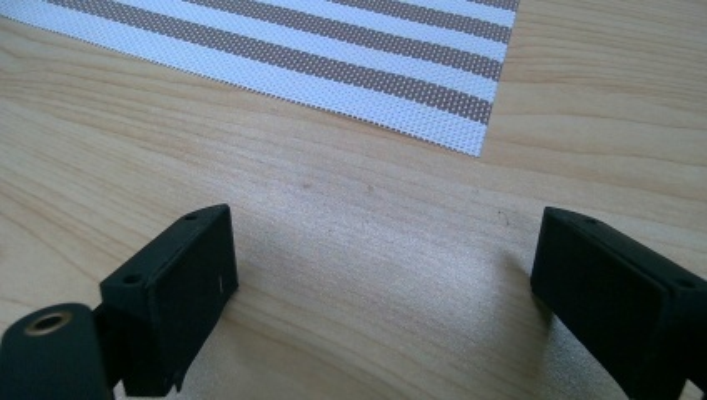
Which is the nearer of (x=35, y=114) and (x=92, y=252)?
(x=92, y=252)

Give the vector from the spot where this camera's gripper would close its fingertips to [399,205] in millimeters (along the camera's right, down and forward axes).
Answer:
(6, -5, 1)

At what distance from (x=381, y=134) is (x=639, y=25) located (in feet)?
0.42

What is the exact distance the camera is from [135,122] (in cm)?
12.9

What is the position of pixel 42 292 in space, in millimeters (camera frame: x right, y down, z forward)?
(-87, 26, 101)

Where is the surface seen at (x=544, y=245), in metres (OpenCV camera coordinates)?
(0.045, 0.011, 0.084)

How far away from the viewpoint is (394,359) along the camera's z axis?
0.09m

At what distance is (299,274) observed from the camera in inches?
4.07

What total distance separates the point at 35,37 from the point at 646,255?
0.711ft

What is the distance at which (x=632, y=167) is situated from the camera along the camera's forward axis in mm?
121

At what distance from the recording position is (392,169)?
0.393 feet

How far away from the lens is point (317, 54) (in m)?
0.14

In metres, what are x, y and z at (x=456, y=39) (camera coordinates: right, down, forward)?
(0.043, -0.067, 0.149)

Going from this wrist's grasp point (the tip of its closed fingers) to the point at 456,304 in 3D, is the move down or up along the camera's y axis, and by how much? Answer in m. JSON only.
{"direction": "down", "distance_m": 0.022}

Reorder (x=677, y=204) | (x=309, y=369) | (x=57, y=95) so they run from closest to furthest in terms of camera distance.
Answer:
(x=309, y=369)
(x=677, y=204)
(x=57, y=95)

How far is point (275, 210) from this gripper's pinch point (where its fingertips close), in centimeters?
3.3

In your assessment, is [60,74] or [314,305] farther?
[60,74]

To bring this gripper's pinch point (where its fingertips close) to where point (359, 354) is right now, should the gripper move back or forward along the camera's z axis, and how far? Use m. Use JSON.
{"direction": "back", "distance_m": 0.019}

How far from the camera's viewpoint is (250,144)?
12.4 cm

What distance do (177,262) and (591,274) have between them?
7.7cm

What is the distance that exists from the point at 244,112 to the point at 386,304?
3.28 inches

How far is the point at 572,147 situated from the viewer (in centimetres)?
12.4

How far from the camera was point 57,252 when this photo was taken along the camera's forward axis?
4.18 inches

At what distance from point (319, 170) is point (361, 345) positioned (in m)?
0.06

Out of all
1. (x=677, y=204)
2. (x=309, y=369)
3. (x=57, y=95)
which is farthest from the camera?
(x=57, y=95)

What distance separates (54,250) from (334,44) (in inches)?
4.72
